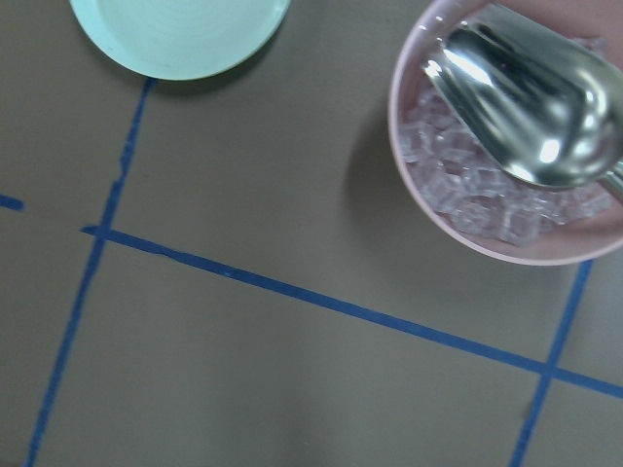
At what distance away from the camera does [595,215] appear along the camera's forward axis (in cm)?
32.4

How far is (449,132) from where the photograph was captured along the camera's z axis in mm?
334

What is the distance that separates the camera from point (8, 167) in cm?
38.7

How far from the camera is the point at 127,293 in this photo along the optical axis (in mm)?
389

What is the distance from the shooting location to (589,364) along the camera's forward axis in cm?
38.9

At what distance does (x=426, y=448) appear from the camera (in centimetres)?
39.2

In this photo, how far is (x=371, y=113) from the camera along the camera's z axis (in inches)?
15.06

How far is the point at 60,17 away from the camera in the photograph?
0.383 meters

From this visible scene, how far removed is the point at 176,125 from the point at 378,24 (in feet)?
0.627

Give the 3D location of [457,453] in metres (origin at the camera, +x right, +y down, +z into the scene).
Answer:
(0.126, 0.194, 0.392)

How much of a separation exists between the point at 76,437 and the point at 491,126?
41.9cm

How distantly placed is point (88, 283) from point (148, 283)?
0.052 metres

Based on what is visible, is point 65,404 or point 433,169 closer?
point 433,169

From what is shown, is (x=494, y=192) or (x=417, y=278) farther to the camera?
(x=417, y=278)

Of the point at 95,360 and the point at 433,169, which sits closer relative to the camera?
the point at 433,169

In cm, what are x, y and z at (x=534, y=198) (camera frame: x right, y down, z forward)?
(16.2, -2.4, 32.8)

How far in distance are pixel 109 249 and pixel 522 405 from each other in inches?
15.03

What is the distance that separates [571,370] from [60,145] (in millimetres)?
482

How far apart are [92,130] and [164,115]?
6.3cm

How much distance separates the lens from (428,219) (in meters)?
0.385

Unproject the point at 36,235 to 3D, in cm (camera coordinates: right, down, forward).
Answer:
(-23.9, 0.3, 38.8)
